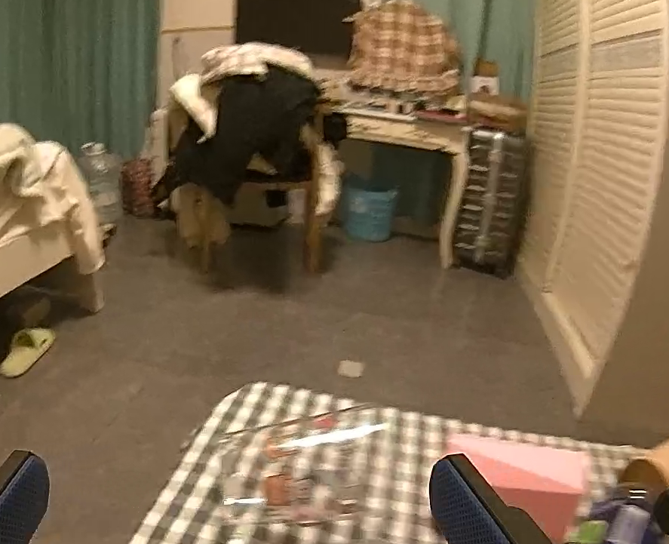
[INFO] sensor-to-point <286, 181> distance: 1.79 metres
[INFO] point <162, 501> to point <317, 64> dist: 2.56 metres
[INFO] depth offset point <19, 17> relative to point <291, 112>: 0.89 metres
